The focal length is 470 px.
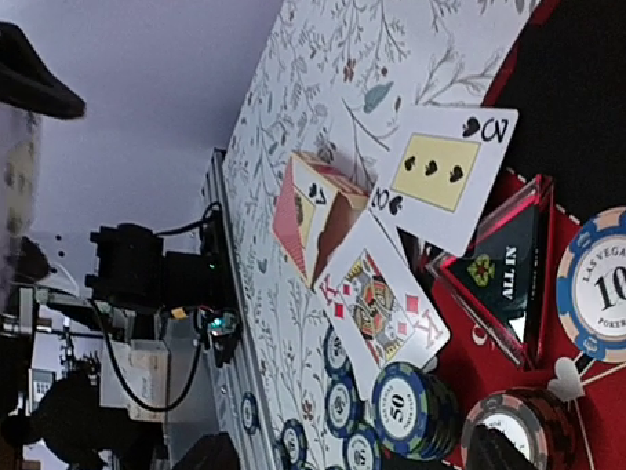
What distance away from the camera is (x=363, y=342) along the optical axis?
9.47 inches

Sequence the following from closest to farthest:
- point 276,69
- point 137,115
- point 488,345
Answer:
point 488,345 → point 276,69 → point 137,115

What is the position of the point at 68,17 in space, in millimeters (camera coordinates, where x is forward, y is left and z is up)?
(489, 309, 265)

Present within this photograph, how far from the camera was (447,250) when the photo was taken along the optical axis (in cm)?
18.4

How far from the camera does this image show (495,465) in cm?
7.5

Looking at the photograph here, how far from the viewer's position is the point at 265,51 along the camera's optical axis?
1.682ft

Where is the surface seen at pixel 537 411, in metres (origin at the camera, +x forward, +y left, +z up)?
(0.130, -0.070, -0.057)

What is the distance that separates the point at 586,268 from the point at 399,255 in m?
0.117

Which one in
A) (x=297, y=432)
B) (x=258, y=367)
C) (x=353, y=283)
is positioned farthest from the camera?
(x=258, y=367)

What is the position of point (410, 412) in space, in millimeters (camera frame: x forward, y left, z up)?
(179, -39, -73)

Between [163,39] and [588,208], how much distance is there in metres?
0.552

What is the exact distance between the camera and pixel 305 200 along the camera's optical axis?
29.5 centimetres

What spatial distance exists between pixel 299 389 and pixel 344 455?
0.251ft

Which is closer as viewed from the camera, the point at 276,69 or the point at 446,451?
the point at 446,451

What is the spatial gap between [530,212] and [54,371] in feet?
13.176

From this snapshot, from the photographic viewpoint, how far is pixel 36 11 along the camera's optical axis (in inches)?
18.52

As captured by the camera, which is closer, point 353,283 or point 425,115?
point 425,115

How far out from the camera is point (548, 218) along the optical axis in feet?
0.495

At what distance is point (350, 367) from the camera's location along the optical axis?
0.843 feet

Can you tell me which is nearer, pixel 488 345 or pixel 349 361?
pixel 488 345

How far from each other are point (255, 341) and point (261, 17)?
1.310ft

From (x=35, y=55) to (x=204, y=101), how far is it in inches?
18.64

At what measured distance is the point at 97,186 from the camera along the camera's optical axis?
2.200ft
